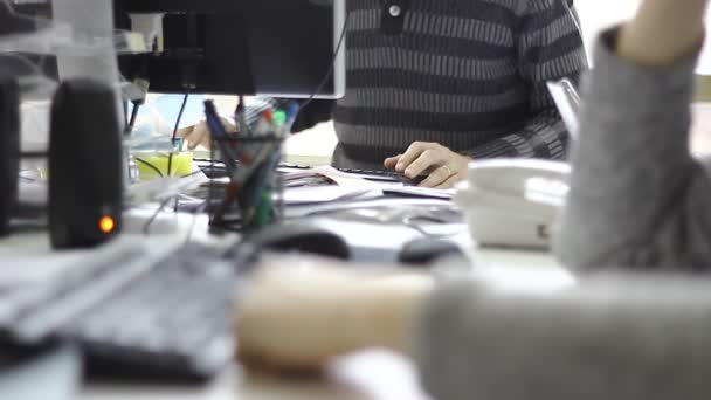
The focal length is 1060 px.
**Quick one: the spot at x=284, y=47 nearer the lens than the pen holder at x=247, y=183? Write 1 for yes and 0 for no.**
0

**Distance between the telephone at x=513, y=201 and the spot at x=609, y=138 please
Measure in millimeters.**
264 mm.

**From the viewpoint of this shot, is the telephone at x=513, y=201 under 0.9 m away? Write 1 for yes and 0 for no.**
0

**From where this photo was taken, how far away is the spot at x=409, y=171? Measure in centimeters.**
170.7 cm.

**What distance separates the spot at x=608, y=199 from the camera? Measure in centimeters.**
104.0 cm.

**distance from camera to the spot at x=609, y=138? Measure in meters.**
1.033 m.

